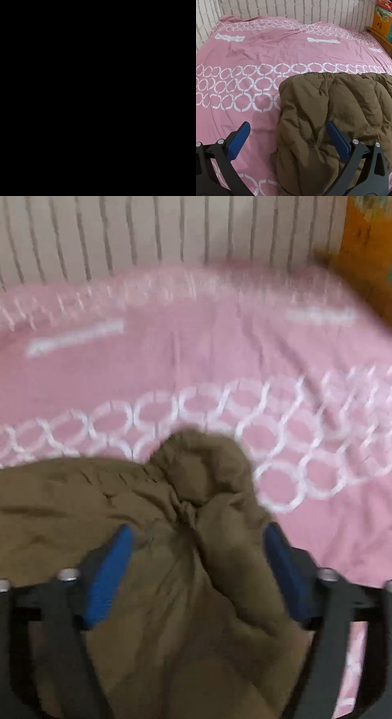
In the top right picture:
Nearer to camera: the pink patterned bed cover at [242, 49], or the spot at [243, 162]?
the spot at [243, 162]

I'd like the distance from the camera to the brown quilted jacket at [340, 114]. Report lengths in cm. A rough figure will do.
13 cm

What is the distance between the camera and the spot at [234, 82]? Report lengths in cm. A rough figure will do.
27 cm

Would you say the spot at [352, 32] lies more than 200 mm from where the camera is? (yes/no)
yes

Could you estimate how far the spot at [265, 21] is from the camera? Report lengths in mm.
438 mm

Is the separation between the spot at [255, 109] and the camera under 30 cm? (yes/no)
yes

